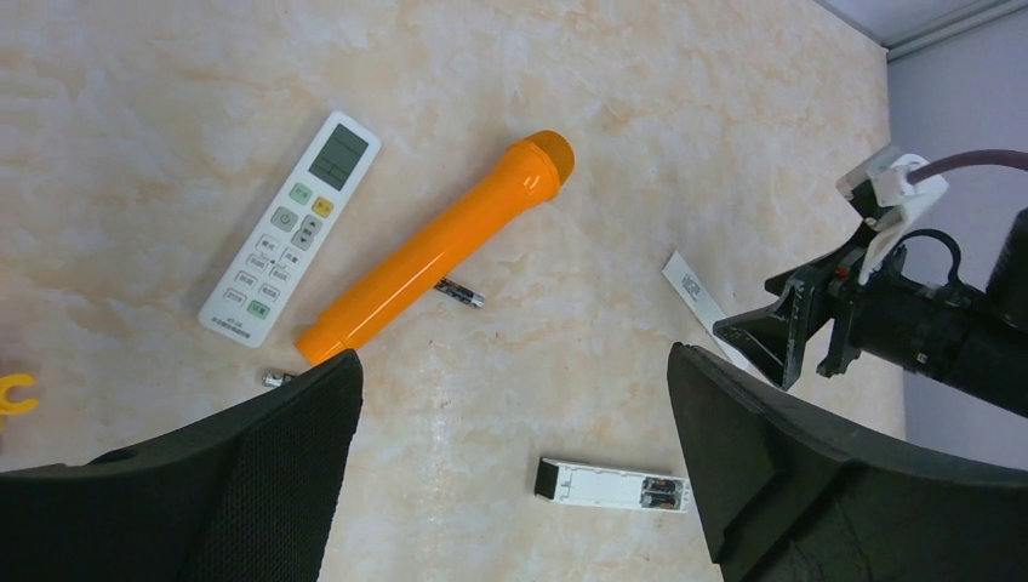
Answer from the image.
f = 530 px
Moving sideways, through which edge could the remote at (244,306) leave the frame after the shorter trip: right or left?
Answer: left
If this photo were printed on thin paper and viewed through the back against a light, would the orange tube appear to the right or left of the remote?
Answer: left
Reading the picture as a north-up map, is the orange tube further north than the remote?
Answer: yes
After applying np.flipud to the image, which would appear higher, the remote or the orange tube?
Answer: the remote
